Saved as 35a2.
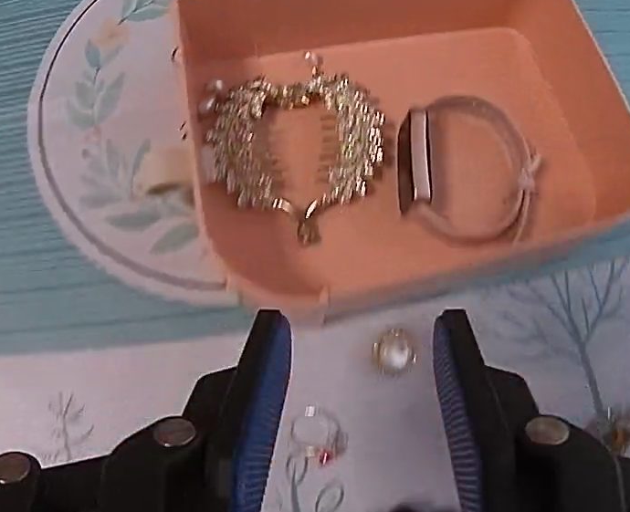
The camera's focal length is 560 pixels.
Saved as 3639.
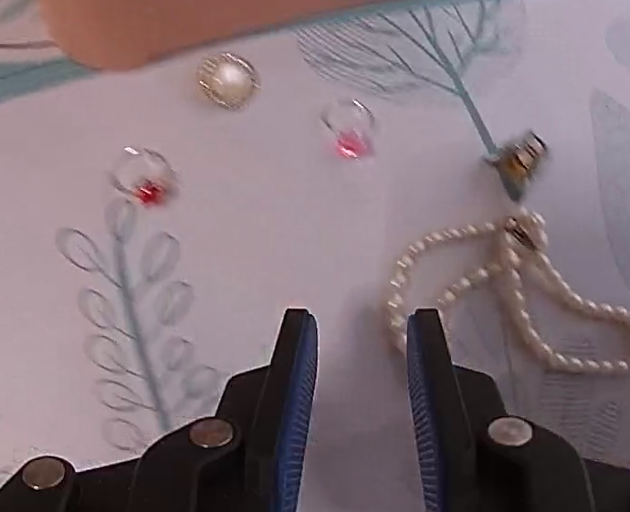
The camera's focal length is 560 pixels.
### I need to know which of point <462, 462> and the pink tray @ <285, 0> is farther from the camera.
the pink tray @ <285, 0>

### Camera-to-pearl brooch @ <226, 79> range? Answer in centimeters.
17.8 cm

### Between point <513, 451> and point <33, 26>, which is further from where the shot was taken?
point <33, 26>

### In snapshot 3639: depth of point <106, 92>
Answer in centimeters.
17.7 cm

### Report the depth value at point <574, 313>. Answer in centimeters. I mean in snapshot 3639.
17.5 cm

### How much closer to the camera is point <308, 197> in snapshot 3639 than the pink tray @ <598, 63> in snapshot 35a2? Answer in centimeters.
3.3 cm

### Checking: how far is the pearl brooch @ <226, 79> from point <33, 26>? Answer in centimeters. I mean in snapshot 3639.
8.2 cm

